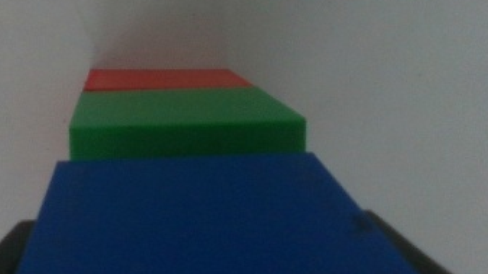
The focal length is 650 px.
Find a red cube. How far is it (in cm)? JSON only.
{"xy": [163, 80], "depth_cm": 21.6}
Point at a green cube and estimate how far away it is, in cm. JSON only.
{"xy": [188, 121], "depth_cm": 15.9}
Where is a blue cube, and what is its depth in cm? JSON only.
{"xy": [211, 258], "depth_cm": 10.0}
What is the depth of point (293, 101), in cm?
24.0
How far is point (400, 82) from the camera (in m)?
0.243
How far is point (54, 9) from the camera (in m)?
0.227
